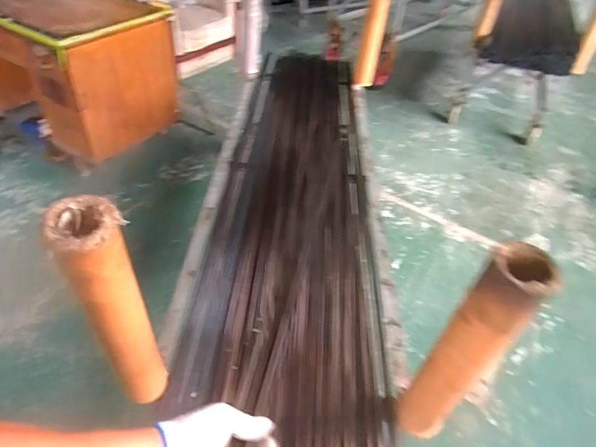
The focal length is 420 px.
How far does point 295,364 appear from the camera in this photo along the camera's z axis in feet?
3.21

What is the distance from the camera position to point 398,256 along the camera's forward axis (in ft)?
6.73

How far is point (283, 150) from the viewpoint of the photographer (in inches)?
69.11

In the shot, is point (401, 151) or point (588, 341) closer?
point (588, 341)

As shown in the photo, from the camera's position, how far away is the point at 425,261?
204.3cm

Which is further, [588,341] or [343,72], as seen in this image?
[343,72]

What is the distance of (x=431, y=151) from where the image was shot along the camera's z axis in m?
2.77

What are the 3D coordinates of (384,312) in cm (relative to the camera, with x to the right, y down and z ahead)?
(23.2, 24.0, 113.3)

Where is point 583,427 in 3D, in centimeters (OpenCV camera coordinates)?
(102.4, 73.1, 152.1)

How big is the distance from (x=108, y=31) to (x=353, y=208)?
1286mm

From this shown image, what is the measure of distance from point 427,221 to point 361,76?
2.701 feet

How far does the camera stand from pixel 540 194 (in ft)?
7.90

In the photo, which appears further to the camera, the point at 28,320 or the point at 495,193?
the point at 495,193

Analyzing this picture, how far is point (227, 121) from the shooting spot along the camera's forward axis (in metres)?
2.69

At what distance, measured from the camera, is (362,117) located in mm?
1963

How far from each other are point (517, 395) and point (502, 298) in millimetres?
1236

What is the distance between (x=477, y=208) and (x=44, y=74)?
88.98 inches

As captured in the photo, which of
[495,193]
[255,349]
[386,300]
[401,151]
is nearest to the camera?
[255,349]

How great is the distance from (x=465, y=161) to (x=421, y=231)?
73.2 centimetres

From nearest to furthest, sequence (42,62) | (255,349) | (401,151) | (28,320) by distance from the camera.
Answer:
(255,349) → (28,320) → (42,62) → (401,151)

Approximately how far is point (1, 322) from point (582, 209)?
2.83 metres

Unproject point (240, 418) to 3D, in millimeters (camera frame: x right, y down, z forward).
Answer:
(-70, 237, 510)

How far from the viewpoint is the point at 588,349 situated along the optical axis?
5.756 feet
